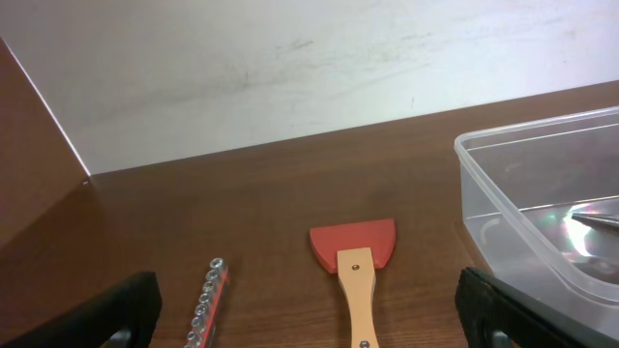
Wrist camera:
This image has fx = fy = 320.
<question>hmm, the container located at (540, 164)... left of my hand or right?</question>
<answer>right</answer>
<question>What lateral correction lines the TCP up with the orange-bladed scraper, in m? Digits only. Count right as positive.</question>
<answer>0.043</answer>
<question>How much reach is still needed along the approach axis to get level with the container, in m? Digits only.</question>
<answer>0.207</answer>
<question>how far forward along the gripper's axis is the orange-bladed scraper relative to the finger tips
Measure in m. Digits only.</question>
<answer>0.194</answer>
